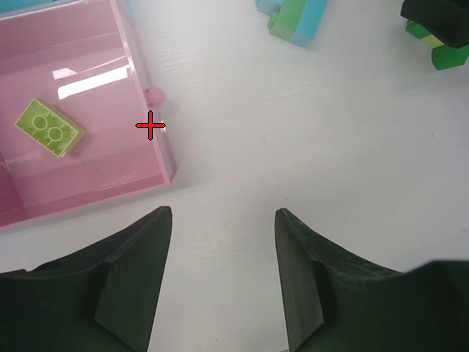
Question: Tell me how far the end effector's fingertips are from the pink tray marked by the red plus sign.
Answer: 10.9 centimeters.

